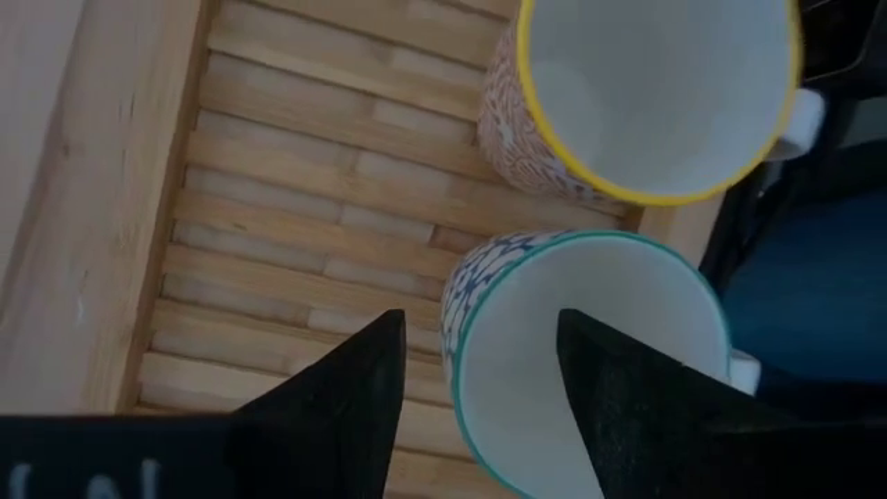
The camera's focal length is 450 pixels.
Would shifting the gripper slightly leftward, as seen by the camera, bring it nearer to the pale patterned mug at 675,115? no
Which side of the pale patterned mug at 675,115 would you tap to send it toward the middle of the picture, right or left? right
